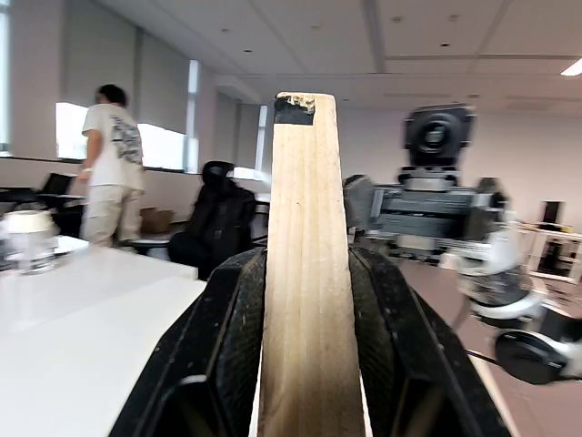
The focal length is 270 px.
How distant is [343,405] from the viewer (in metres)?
0.071

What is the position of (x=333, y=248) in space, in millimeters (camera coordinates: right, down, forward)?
(12, 4, 91)

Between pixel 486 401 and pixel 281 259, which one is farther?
pixel 281 259

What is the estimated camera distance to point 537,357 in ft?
0.877

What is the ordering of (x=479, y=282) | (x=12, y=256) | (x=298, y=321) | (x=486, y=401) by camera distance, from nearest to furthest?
(x=486, y=401) < (x=298, y=321) < (x=479, y=282) < (x=12, y=256)

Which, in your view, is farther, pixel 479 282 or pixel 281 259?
pixel 479 282

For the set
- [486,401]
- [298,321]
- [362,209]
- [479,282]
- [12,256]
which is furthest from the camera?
[12,256]

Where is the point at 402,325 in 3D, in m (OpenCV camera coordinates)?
(0.022, 0.019, 0.058)

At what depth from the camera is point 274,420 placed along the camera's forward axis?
7.0 centimetres

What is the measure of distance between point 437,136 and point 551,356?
0.815ft

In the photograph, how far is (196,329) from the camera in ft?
0.192

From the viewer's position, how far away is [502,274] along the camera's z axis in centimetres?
26.7

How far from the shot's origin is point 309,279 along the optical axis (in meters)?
0.086

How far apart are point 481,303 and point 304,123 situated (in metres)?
0.287

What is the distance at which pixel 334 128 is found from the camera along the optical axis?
0.373ft

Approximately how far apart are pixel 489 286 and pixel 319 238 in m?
0.265

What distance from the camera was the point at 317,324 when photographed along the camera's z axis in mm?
80

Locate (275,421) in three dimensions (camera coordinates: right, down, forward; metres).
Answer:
(-0.006, 0.047, 0.069)

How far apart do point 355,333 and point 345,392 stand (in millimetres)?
15

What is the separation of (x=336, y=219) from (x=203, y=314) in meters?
0.054

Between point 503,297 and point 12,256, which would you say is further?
point 12,256

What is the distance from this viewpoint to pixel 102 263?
831mm

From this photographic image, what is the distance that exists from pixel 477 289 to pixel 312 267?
27.0 centimetres
